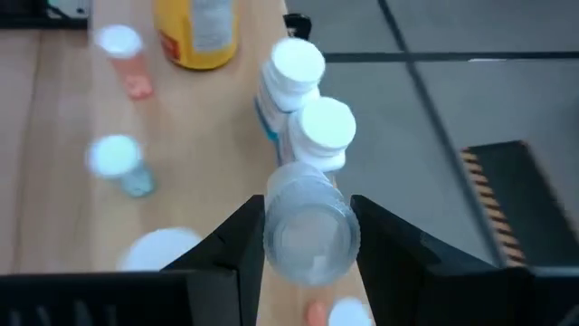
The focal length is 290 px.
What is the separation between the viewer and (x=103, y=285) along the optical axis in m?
0.034

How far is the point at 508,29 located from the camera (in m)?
2.095

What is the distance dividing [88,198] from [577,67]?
9.589 ft

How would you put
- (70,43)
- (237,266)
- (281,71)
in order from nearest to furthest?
(237,266) < (281,71) < (70,43)

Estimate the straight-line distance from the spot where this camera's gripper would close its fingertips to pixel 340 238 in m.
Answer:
0.019

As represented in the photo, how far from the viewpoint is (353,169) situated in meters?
1.352

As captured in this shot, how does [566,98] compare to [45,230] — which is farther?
[566,98]

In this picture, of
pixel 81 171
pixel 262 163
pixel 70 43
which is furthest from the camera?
pixel 70 43

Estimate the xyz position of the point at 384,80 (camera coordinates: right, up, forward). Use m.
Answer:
(0.538, 0.450, 1.626)

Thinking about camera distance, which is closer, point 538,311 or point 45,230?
point 538,311

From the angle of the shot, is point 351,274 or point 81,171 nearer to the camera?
point 351,274

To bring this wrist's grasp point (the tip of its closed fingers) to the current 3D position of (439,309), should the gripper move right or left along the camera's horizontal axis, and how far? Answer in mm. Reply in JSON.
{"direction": "right", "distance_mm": 18}

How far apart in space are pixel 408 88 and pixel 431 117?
0.671ft

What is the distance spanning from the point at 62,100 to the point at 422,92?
166.3 cm

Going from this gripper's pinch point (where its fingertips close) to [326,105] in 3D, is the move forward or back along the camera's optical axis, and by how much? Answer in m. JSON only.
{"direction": "forward", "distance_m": 0.102}

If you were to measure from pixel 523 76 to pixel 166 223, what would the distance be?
7.887 ft

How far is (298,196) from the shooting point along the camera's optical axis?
0.307 ft

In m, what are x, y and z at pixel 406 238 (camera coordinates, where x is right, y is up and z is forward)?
(0.029, -0.019, 0.072)

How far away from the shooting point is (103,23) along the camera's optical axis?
30.0cm

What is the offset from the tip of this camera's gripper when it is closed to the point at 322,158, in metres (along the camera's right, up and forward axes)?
(0.015, 0.021, 0.098)

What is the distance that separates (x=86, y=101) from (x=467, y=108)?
6.007ft

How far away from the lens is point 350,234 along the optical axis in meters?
0.092

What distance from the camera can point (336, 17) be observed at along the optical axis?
5.805 feet

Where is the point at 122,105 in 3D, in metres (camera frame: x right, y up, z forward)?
(-0.149, 0.051, 0.267)

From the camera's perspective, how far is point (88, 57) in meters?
0.445

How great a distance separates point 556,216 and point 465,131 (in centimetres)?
60.3

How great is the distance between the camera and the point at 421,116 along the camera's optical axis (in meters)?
1.572
